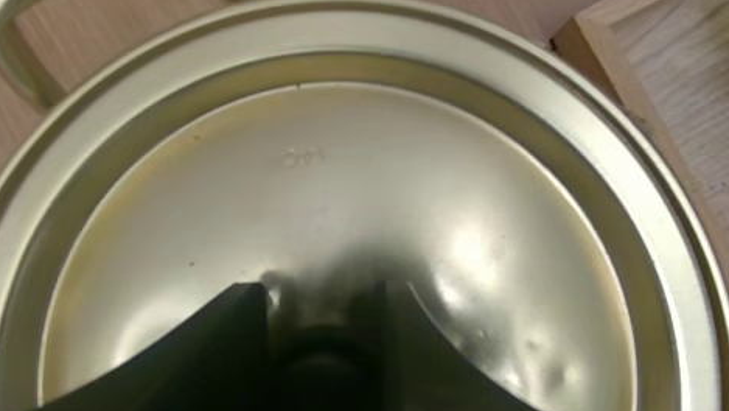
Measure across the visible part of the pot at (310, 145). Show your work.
True span ≈ 15.1 cm
Edge pixels: (4, 172), (719, 271)
Apparent span = √((719 - 4)² + (271 - 172)²) = 722 px
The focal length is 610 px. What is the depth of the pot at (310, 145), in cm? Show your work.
Distance = focal length × true span / apparent span = 610 × 15.1 / 722 = 12.8 cm
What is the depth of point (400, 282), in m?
0.132
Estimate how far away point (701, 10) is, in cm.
19.7
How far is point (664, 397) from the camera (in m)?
0.129
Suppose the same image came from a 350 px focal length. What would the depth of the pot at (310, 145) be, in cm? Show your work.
Distance = focal length × true span / apparent span = 350 × 15.1 / 722 = 7.3 cm
